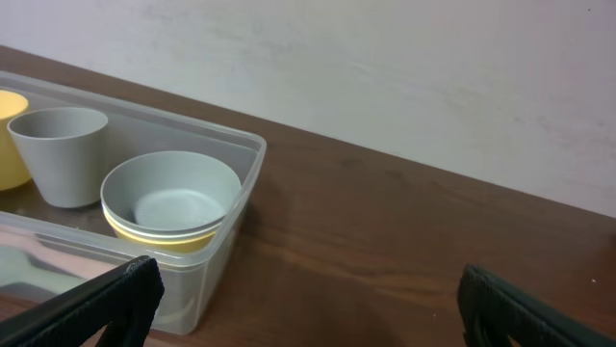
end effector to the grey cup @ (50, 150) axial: 6.9 in.
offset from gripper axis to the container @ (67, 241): 5.6 in left, then 1.7 in down.
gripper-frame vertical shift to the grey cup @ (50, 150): 0.9 in down.
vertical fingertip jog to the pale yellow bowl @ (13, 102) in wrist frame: 0.3 in up.
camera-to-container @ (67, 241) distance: 7.3 in.
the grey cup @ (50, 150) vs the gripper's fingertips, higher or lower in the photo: Higher.
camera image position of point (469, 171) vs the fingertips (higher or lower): Higher.
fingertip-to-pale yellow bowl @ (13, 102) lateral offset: 11.4 in left.
